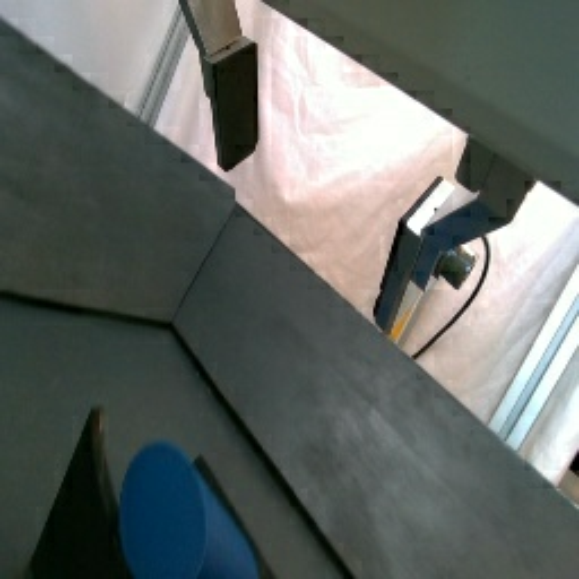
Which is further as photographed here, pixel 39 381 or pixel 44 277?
pixel 44 277

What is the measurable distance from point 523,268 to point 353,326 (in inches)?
9.53

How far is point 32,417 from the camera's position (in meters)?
0.25

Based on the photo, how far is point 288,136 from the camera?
69.8 centimetres

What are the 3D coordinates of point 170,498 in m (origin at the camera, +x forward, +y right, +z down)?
(0.150, -0.048, 0.066)

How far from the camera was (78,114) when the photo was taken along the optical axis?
0.40 meters

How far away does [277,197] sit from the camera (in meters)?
0.68

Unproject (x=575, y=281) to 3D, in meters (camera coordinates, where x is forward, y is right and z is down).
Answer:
(0.426, 0.356, -0.009)

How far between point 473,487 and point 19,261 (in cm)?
47.8

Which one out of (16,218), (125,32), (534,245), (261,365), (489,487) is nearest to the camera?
(16,218)

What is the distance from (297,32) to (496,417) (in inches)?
25.07

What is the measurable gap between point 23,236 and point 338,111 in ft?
1.72

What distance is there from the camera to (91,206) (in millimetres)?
398

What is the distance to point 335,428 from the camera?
15.49 inches

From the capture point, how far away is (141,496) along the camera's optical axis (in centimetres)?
15.3

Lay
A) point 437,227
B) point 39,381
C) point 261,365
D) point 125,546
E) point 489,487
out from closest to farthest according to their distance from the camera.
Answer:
point 437,227
point 125,546
point 39,381
point 489,487
point 261,365

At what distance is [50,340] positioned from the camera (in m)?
0.32

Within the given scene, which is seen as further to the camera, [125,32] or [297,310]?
[125,32]

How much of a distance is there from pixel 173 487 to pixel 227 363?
288 millimetres

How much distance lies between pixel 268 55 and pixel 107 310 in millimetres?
554

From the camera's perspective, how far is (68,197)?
1.237 ft

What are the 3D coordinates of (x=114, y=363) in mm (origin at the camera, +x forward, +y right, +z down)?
(355, -170, 54)
